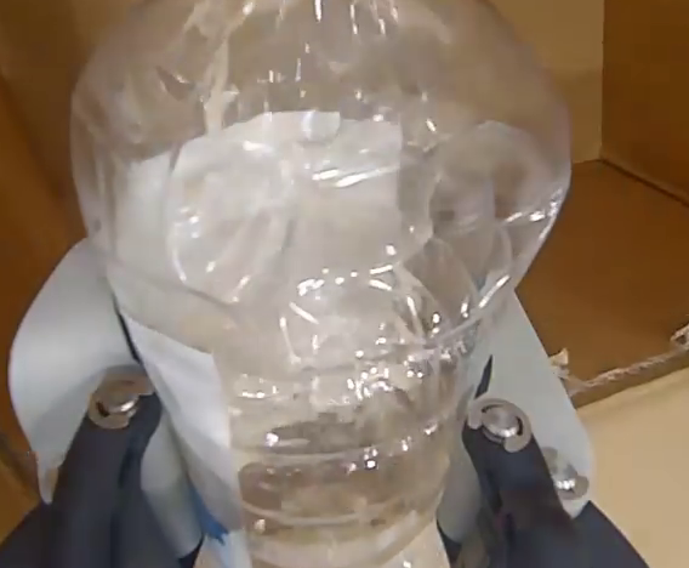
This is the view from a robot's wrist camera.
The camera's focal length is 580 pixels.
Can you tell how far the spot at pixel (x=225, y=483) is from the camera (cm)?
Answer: 9 cm
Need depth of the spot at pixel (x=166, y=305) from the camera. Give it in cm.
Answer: 8 cm
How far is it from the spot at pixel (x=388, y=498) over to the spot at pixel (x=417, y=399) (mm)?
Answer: 19 mm
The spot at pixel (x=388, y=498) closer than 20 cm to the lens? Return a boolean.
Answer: true
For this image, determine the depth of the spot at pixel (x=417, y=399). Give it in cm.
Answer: 9 cm
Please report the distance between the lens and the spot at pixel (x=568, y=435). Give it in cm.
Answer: 10 cm
